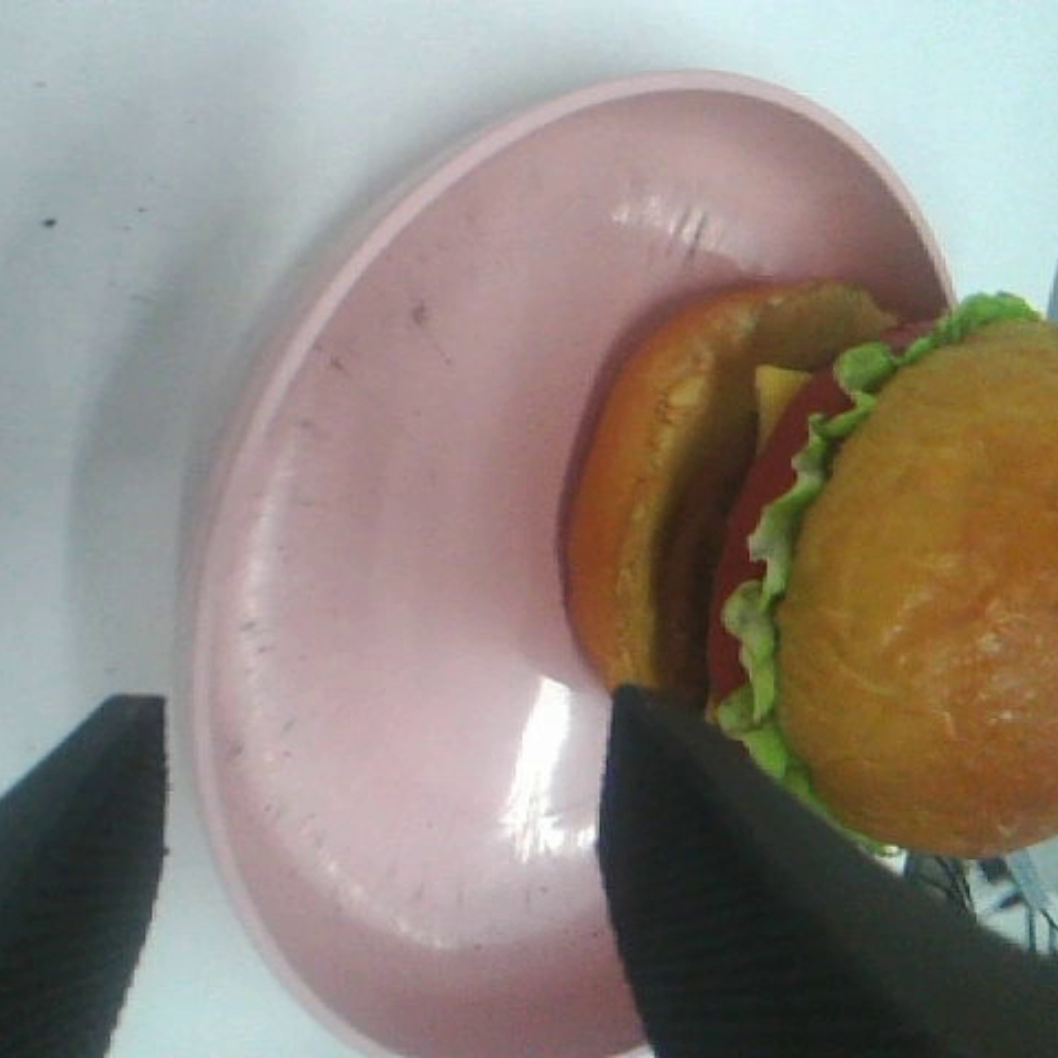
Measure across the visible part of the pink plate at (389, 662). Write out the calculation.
True size ≈ 17.5 cm
Edge pixels: (323, 1003), (709, 75)
Apparent size = √((709 − 323)² + (1003 − 75)²) = 1005 px
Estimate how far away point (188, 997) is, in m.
0.216
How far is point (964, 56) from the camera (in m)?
0.291
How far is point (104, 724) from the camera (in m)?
0.106
